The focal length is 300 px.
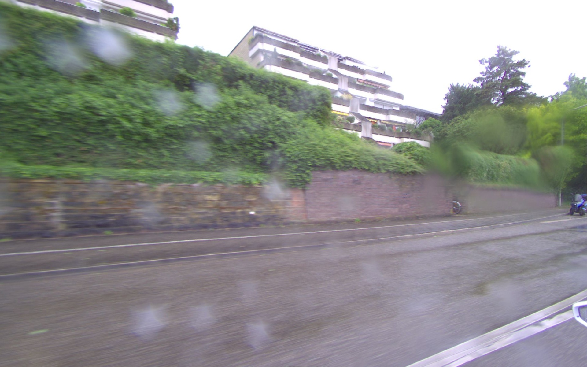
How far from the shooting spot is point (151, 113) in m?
8.75

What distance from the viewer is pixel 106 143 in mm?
8242

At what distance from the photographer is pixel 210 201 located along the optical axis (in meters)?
9.05

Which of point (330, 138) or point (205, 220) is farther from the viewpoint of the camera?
point (330, 138)

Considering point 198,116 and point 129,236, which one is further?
point 198,116

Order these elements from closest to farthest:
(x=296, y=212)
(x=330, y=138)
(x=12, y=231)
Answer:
(x=12, y=231)
(x=296, y=212)
(x=330, y=138)

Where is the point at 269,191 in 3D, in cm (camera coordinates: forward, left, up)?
(1006, 89, -19)

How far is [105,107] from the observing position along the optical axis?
810 cm

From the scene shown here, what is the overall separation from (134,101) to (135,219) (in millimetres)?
3234

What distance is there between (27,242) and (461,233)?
11503 mm

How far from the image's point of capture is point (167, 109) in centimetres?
907

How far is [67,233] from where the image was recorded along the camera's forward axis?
7160mm

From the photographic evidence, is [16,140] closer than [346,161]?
Yes

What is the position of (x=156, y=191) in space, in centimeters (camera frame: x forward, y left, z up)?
(831, 384, -16)

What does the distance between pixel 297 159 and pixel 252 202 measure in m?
2.15

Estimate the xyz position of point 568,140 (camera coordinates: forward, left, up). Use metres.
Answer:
(30.73, -27.83, 4.47)

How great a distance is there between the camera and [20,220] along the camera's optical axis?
6.76 meters

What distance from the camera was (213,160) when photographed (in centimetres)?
985

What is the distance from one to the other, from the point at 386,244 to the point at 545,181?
26.5 meters

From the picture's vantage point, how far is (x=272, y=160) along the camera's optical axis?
10788 millimetres

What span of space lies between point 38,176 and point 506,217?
1707cm

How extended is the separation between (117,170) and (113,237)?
1697mm

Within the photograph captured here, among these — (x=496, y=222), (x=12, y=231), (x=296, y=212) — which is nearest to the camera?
(x=12, y=231)
